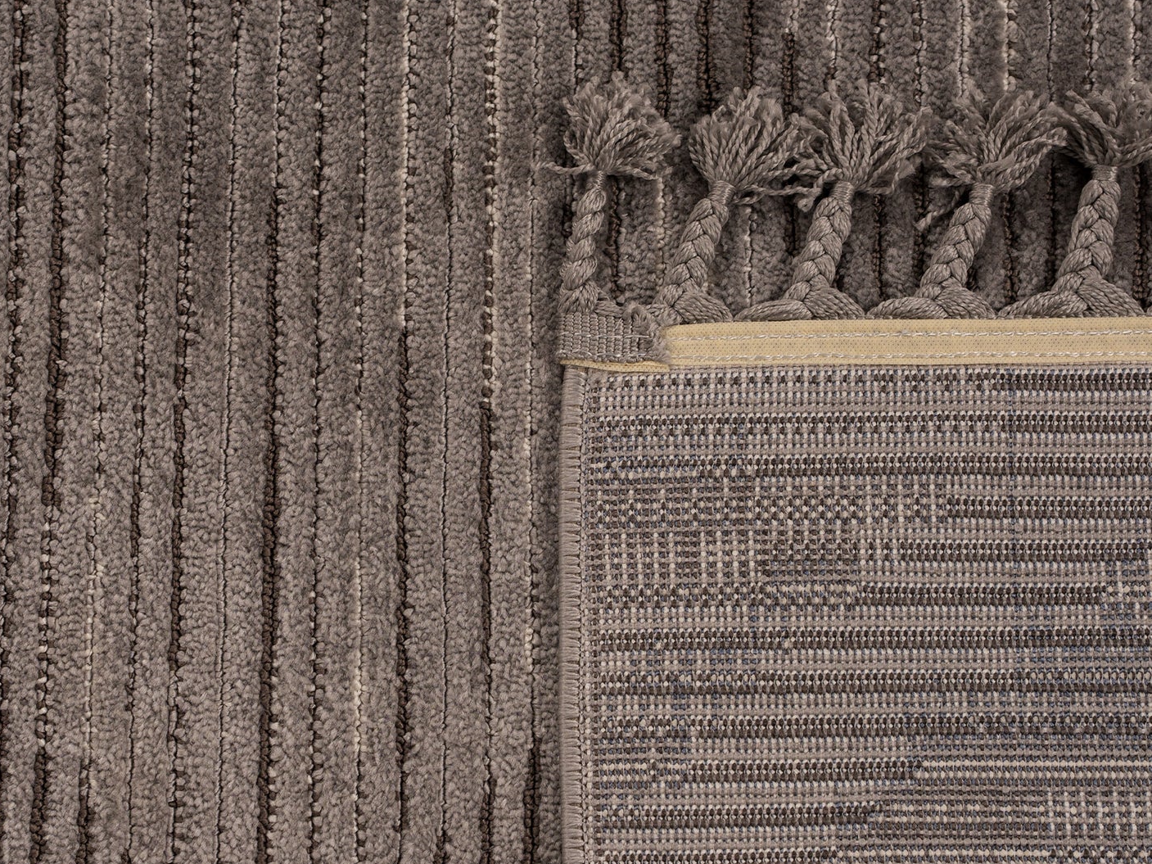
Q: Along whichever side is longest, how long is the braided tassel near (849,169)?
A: Approximately 7.8 centimetres.
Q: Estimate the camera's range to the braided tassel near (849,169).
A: Approximately 48.8 centimetres.
